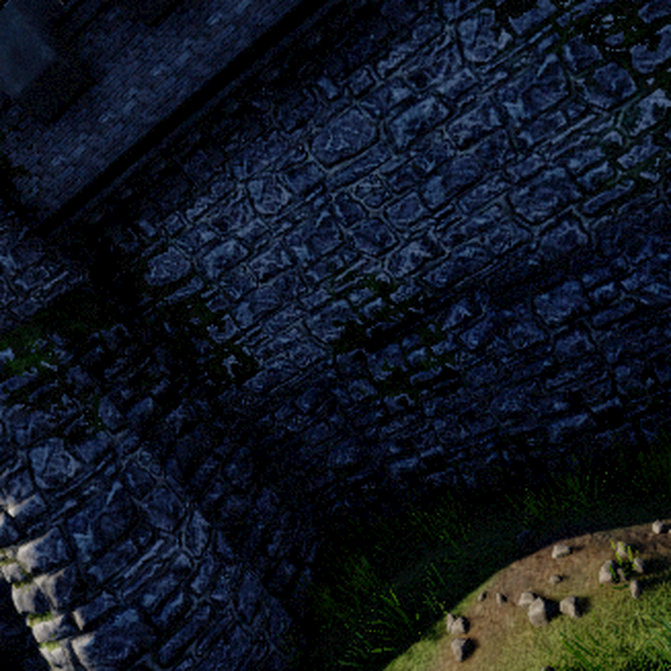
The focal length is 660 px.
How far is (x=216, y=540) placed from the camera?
42.0 ft

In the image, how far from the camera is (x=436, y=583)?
36.0ft

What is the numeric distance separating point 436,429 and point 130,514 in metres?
5.81

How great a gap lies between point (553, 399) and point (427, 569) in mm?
3721

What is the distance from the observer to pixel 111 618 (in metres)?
11.4

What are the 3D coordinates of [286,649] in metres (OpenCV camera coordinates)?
(-0.81, 5.36, 12.60)

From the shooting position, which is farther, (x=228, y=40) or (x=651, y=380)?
(x=651, y=380)

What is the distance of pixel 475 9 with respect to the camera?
10001 millimetres

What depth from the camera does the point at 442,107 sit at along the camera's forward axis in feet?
36.0

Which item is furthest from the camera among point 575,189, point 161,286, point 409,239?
point 161,286

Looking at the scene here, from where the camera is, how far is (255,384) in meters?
15.2

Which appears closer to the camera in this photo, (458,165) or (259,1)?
(259,1)

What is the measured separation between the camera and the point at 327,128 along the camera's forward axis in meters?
11.7

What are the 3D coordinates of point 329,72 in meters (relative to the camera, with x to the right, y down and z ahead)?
(-0.10, -4.72, 11.16)

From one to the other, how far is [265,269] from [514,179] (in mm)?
5334

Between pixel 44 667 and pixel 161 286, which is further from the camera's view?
pixel 161 286

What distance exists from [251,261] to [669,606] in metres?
9.21

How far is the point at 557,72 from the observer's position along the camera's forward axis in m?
10.2

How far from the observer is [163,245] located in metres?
13.9

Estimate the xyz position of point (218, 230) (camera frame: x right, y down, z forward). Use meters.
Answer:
(-2.36, -2.21, 13.39)

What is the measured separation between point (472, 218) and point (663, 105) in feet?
12.2

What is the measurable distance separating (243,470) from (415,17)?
9899 millimetres

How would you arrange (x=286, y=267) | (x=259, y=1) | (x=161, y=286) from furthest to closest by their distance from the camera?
1. (x=161, y=286)
2. (x=286, y=267)
3. (x=259, y=1)
